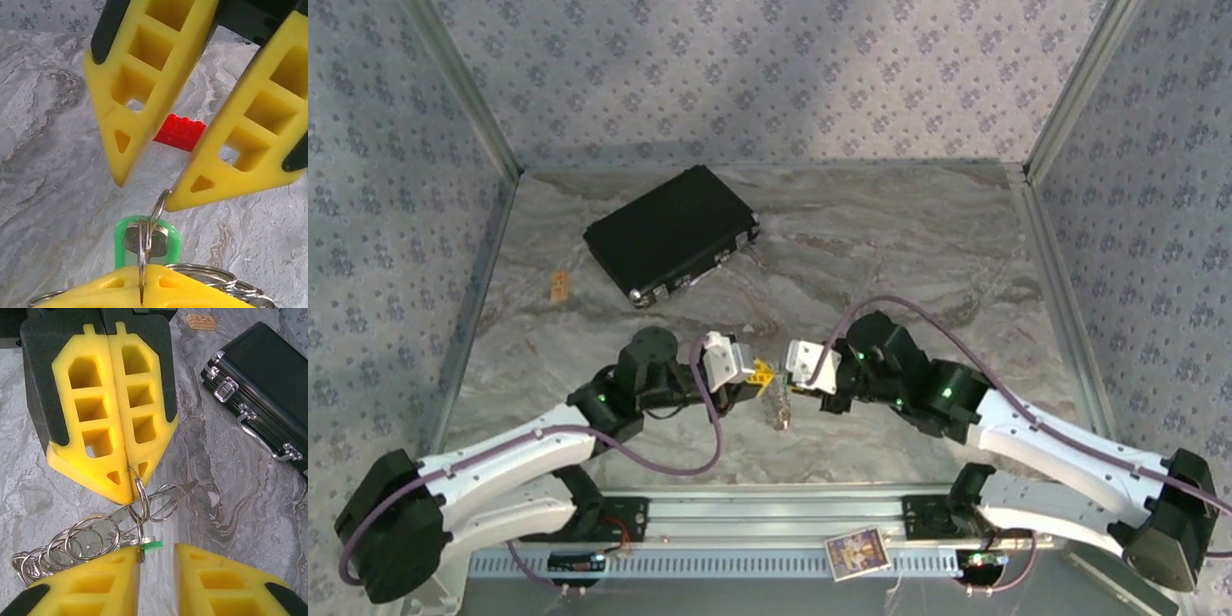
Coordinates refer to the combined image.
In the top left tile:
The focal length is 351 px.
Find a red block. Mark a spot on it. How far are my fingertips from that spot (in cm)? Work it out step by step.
Where the fingertips would meet: pixel (139, 286), depth: about 9.3 cm
Red block: pixel (180, 130), depth: about 39.2 cm
Forward = object depth - fingertip depth = 39.2 - 9.3 = 29.9 cm
Right of the fingertips: about 5.0 cm
Down from the fingertips: about -6.3 cm
Straight-line distance = sqrt(forward^2 + right^2 + down^2) = sqrt(29.9^2 + 5.0^2 + (-6.3)^2) = 31.0 cm
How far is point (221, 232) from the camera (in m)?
0.315
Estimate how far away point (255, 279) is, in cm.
28.1
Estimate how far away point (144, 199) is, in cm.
34.7
